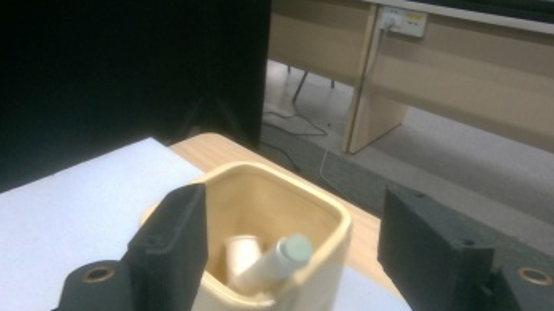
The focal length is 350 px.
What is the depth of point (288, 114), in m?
2.12
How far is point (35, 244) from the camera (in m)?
0.29
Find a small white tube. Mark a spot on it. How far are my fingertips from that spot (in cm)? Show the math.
Where the fingertips would meet: at (291, 205), depth: about 11.2 cm
Small white tube: at (285, 259), depth: about 12.0 cm
Ahead = object depth - fingertip depth = 12.0 - 11.2 = 0.8 cm
Right of the fingertips: about -0.1 cm
Down from the fingertips: about 1.9 cm
Straight-line distance = sqrt(ahead^2 + right^2 + down^2) = sqrt(0.8^2 + (-0.1)^2 + 1.9^2) = 2.1 cm
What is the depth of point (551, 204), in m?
1.51
